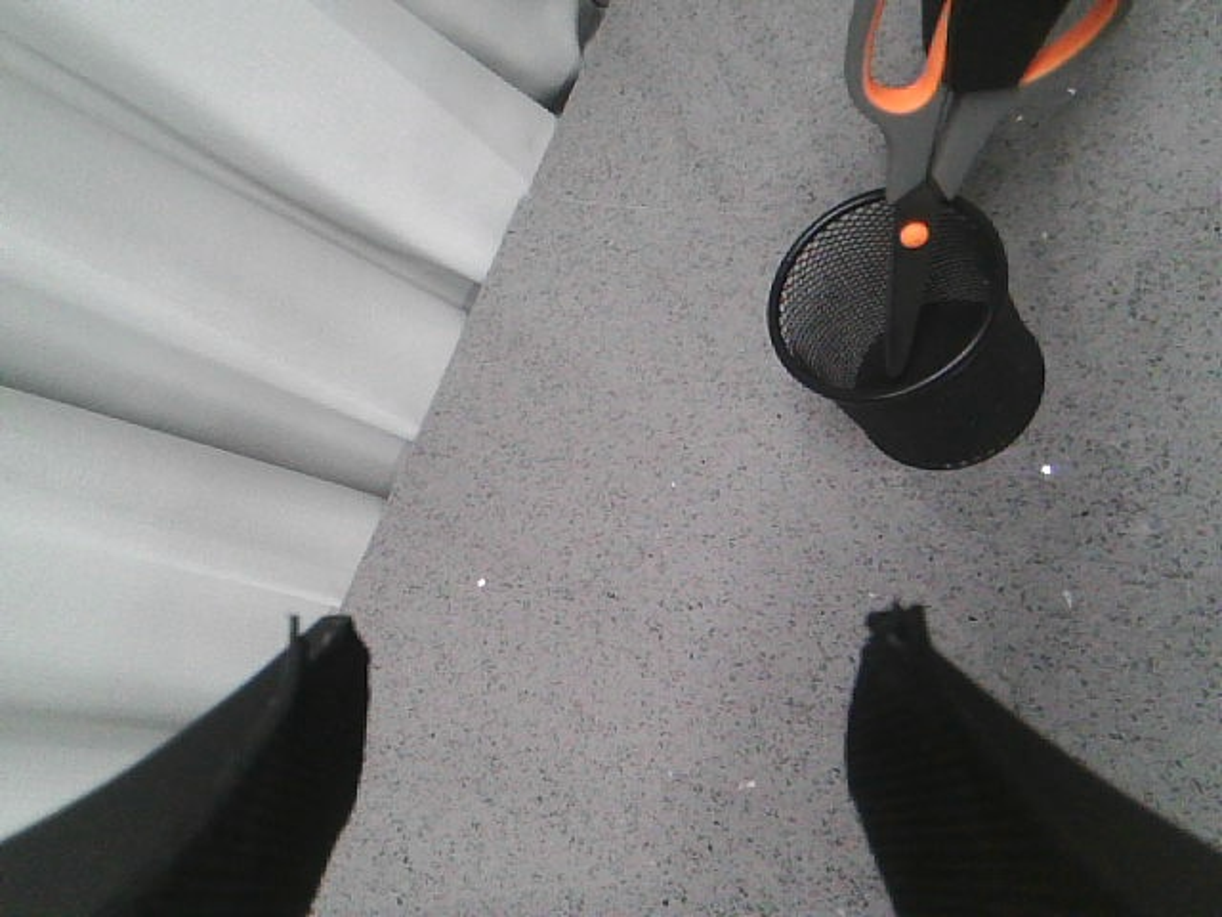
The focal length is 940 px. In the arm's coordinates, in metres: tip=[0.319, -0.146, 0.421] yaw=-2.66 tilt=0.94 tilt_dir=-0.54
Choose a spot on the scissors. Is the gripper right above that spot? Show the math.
Scissors: at (936, 125)
Spot straight below the gripper: (1065, 786)
Error right in the image ≈ 0.017 m, ignoring height (the point only appears left of the landing spot because of the viewpoint)
Error up in the image ≈ 0.192 m
Image right, in the arm's axes = (cos(yaw), sin(yaw)) = (cos(-2.66), sin(-2.66)) = (-0.886, -0.463)
Image up, in the arm's axes = (-sin(yaw), cos(yaw)) = (0.463, -0.886)
Move = error right × image right + error up × image up = 0.017 × (-0.886, -0.463) + 0.192 × (0.463, -0.886) = (0.074, -0.178) m
New position = tip + move = (0.319, -0.146) + (0.074, -0.178) = (0.393, -0.324) m
Distance to move = √(0.074² + (-0.178)²) = 0.193 m
Lined up (within 0.02 m)? 0.193 ≥ 0.02, so no
